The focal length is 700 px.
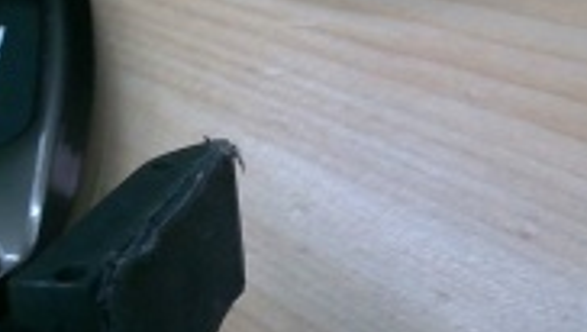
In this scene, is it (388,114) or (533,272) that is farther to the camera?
(388,114)

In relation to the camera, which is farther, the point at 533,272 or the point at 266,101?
the point at 266,101

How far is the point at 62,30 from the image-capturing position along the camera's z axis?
0.473 feet

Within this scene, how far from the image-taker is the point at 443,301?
121mm

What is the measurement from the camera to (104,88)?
15.8 centimetres

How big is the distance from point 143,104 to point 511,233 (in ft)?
0.261

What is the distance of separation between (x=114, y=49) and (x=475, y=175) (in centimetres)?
8.4

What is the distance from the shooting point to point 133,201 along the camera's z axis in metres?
0.080

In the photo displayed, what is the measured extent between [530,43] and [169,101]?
79mm

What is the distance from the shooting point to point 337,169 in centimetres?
13.9

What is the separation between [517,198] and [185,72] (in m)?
0.075

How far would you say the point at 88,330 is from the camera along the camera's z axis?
0.218 ft

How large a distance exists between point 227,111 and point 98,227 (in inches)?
3.02

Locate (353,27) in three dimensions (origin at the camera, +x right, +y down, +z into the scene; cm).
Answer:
(1.4, -3.1, 15.9)

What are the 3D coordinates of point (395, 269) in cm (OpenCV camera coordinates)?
(1.8, 1.9, 12.5)

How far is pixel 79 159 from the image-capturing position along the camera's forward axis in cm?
12.8

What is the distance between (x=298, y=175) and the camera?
139 mm

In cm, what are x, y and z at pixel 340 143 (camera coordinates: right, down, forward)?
(1.0, -0.5, 14.2)

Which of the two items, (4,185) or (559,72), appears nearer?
(4,185)

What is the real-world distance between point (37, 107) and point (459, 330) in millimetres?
82

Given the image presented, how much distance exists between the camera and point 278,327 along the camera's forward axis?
0.403 ft
